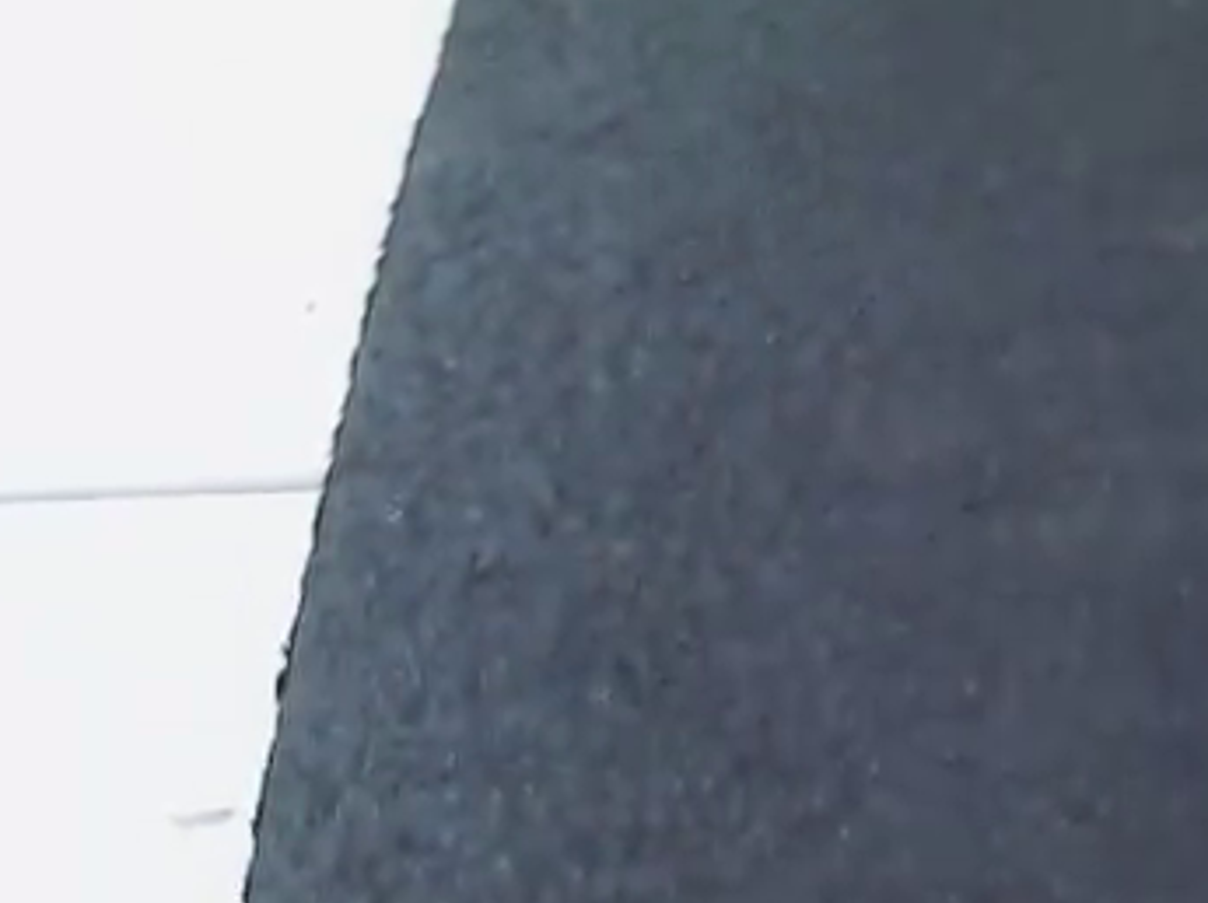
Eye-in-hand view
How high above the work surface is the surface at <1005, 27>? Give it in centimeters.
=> 1.9
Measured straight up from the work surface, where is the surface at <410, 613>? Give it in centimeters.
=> 1.8
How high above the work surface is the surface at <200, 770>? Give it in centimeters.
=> 0.0
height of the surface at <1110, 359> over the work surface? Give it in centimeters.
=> 1.8
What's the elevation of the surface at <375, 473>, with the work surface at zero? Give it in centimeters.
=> 1.8
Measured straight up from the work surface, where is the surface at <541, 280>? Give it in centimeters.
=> 1.8
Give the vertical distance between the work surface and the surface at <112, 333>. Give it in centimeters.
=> 0.0
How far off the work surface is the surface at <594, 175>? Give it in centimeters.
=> 1.8
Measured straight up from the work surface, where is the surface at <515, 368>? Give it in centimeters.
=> 1.8
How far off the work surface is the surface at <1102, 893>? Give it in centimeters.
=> 1.7
